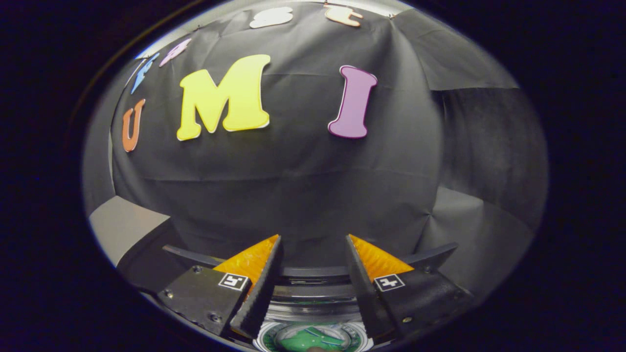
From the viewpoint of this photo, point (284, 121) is forty-one centimetres away.
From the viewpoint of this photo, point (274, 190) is forty-eight centimetres away.
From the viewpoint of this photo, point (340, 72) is thirty-seven centimetres away.
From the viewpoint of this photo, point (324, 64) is thirty-six centimetres away.
